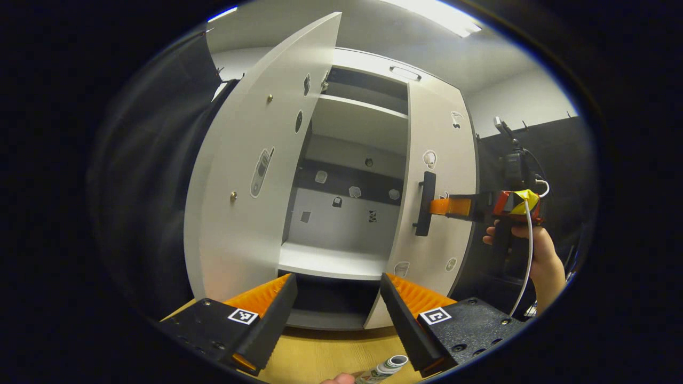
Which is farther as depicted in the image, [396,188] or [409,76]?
[396,188]

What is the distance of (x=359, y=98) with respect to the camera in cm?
52.7

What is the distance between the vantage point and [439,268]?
338mm

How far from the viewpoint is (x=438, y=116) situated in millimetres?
367

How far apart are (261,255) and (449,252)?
0.411m

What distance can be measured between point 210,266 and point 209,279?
0.011 m

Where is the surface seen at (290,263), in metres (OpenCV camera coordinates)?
(-0.109, 0.170, 0.332)

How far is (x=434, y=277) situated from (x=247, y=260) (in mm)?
412

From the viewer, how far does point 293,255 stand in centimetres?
39.9

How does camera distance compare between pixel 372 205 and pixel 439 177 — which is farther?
pixel 372 205

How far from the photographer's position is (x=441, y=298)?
8.2cm

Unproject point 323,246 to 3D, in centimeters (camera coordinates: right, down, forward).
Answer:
(-6.1, 21.2, 58.7)

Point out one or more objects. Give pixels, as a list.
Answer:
- white cable (530, 246)

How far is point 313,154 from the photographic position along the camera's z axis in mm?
599

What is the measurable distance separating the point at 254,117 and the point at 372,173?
1.815ft

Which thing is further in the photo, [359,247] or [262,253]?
[359,247]

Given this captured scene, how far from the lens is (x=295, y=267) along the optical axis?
1.050 feet

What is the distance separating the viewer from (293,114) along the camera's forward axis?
0.681 feet
